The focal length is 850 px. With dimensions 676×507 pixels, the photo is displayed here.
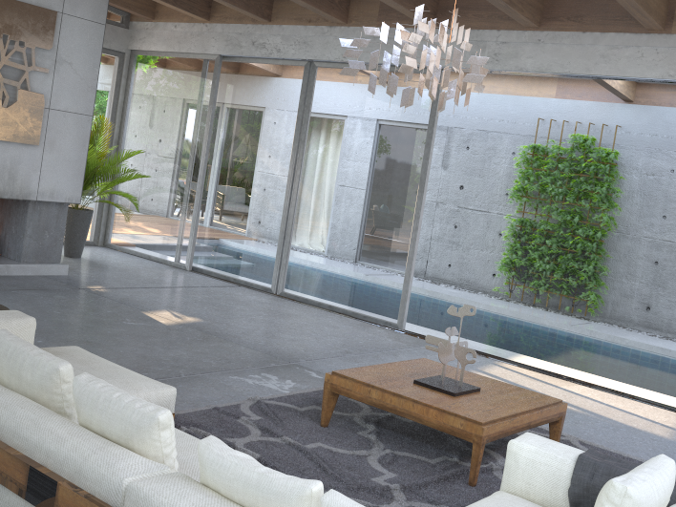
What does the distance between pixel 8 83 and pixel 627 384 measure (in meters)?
6.53

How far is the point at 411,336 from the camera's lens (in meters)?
8.57

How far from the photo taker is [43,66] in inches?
337

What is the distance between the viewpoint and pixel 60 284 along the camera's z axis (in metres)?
8.65

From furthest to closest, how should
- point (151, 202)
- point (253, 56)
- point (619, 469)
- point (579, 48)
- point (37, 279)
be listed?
point (151, 202) → point (253, 56) → point (37, 279) → point (579, 48) → point (619, 469)

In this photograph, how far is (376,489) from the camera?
13.9 ft

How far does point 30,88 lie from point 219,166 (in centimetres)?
274

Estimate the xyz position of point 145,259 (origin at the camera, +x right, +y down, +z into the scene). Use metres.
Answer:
(-2.52, 0.07, 11.31)

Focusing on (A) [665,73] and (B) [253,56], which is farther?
(B) [253,56]

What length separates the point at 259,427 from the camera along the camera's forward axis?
16.3ft

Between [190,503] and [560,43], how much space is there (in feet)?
20.2

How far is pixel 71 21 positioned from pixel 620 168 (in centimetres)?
731

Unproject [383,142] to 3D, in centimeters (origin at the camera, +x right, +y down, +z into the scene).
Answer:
(49, -119, 901)

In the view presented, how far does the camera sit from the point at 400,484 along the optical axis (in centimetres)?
432

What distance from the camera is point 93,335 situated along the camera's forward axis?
6689 mm

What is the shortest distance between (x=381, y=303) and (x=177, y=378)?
3.54 metres

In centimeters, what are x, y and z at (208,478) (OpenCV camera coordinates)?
(-40, 69, 268)

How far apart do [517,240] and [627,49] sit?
5383 mm

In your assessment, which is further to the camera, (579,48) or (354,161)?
(354,161)

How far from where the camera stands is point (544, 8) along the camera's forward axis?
25.1 ft

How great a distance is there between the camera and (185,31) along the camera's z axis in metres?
10.9

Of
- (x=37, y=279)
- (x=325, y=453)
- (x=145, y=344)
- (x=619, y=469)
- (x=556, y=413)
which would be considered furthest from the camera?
(x=37, y=279)

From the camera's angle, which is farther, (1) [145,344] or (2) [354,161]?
(2) [354,161]
